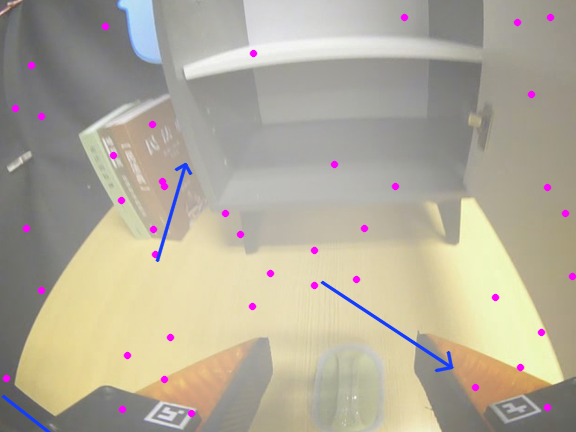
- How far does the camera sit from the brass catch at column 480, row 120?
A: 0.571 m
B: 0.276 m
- B
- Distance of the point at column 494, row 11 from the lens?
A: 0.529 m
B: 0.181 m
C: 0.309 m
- B
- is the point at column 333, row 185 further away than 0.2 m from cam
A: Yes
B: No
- A
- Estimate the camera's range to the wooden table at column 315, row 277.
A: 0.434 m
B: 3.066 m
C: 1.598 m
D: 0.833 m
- A
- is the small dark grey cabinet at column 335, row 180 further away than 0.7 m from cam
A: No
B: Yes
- A
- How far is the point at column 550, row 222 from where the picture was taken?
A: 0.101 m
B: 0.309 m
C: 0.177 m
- C
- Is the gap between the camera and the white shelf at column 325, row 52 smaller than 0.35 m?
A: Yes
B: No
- A
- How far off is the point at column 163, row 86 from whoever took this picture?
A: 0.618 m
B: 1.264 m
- A
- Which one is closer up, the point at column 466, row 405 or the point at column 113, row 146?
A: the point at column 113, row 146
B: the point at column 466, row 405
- B
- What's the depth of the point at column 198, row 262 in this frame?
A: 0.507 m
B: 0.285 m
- A
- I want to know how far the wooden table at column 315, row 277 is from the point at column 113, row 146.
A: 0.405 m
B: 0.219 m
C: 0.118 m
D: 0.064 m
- A
